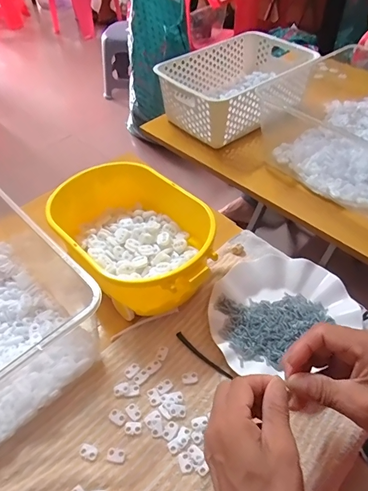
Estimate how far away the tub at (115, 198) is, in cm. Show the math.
Opposite edges: (84, 170), (191, 297)
Physical size ≈ 23.3 cm
Size in pixels = √((191 - 84)² + (297 - 170)²) = 166 px
Focal length ≈ 370 px
Distance = focal length · physical size / size in pixels = 370 · 23.3 / 166 = 51.9 cm
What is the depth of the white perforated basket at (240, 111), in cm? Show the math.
Opposite edges: (164, 111), (319, 55)
Physical size ≈ 36.3 cm
Size in pixels = √((319 - 164)² + (111 - 55)²) = 165 px
Distance = focal length · physical size / size in pixels = 370 · 36.3 / 165 = 81.4 cm
